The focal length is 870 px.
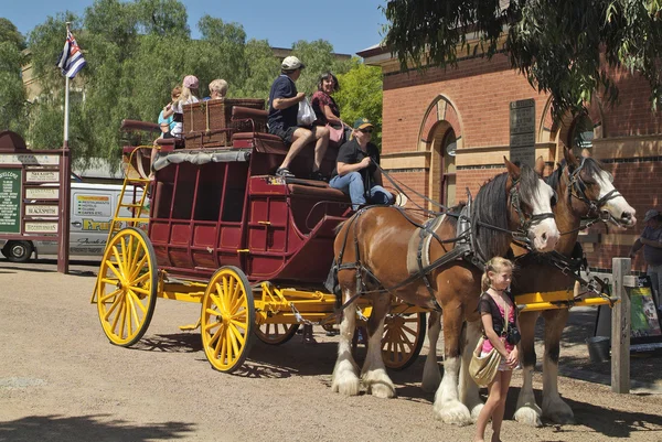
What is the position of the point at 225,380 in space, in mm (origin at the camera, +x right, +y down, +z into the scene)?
(-985, 1495, 8102)

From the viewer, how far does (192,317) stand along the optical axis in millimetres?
13211

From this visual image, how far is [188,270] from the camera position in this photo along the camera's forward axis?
32.3 ft

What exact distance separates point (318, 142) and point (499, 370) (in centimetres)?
399

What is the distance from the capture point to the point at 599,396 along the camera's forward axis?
8.23m

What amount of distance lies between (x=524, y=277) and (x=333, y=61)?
4185 centimetres

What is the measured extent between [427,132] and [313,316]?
11737 mm

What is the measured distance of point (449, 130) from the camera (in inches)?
774

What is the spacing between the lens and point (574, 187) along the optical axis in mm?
6977

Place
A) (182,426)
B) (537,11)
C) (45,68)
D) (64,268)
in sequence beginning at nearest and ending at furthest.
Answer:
1. (182,426)
2. (537,11)
3. (64,268)
4. (45,68)

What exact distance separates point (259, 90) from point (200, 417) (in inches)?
1358

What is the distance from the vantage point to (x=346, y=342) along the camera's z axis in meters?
8.16

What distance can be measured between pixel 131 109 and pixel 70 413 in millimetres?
32021

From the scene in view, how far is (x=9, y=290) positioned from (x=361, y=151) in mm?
9398

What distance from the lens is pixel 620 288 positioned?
27.5 feet

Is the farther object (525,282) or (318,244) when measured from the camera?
(318,244)

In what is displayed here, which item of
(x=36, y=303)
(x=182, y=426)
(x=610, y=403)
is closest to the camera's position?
(x=182, y=426)

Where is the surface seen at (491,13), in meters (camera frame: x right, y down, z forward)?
(2.05, -2.64, 11.05)

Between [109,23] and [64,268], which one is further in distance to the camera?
[109,23]

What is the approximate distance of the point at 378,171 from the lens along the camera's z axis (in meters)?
8.88

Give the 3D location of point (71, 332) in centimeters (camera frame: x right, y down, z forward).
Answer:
(-325, 140, 1085)

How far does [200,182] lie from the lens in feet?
33.0

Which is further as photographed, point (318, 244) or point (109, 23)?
point (109, 23)
